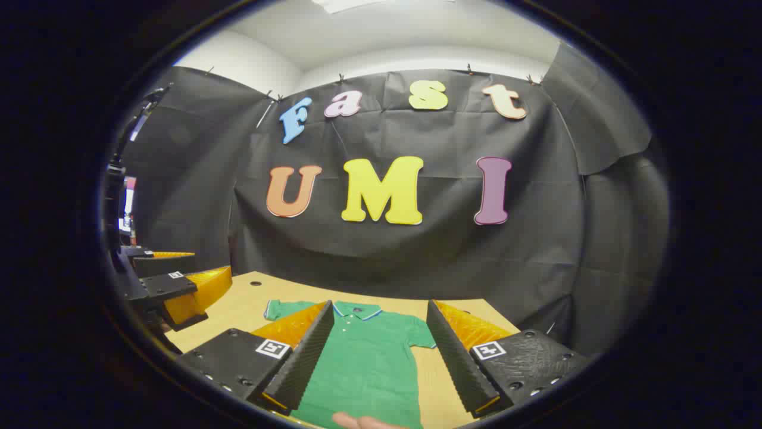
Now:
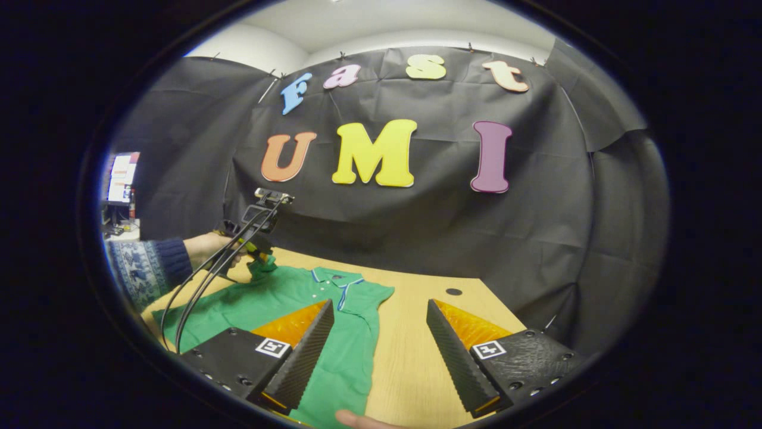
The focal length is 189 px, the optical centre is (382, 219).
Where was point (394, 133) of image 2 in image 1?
[401, 171]
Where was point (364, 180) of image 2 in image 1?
[374, 218]
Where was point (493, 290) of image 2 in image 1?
[496, 307]
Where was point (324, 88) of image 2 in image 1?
[326, 116]
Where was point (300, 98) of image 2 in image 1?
[301, 126]
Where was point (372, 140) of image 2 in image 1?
[380, 178]
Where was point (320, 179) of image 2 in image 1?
[329, 215]
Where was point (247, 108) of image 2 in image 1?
[245, 133]
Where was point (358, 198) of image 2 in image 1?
[368, 234]
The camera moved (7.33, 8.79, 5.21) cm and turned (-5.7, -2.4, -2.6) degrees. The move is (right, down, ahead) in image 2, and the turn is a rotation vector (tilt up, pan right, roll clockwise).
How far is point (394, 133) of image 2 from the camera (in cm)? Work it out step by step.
Match in image 1: (401, 171)
Lens distortion: too large to triangulate
Depth ≈ 70.1 cm
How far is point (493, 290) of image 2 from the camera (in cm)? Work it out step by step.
Match in image 1: (496, 307)
Lens distortion: too large to triangulate
Depth ≈ 61.3 cm
